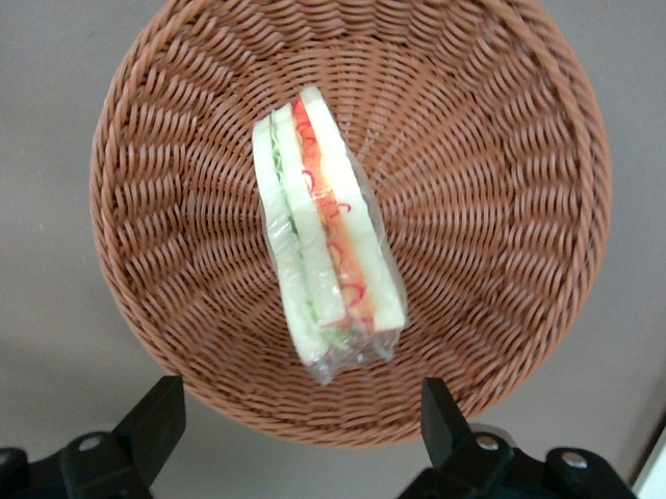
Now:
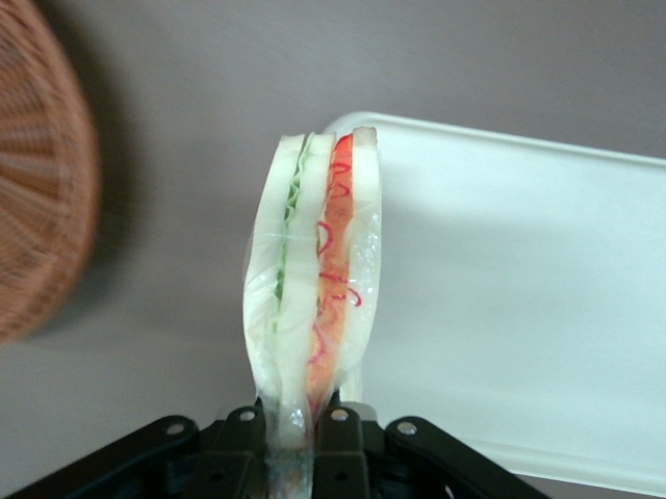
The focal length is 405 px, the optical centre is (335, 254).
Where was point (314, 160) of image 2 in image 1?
moved
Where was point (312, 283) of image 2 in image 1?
moved
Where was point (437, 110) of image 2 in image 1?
out of view
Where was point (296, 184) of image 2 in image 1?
moved
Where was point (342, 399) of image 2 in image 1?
on the gripper
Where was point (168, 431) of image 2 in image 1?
on the gripper
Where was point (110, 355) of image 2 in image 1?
hidden
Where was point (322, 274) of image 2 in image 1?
moved
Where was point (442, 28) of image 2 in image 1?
out of view
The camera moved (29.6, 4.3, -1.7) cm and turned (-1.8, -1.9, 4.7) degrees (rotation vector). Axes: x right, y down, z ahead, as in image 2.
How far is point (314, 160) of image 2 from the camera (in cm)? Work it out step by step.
In image 1: it moved, so can't triangulate
Depth ≈ 15.9 cm
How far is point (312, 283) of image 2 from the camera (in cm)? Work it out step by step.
In image 1: it moved, so can't triangulate
Depth ≈ 13.3 cm
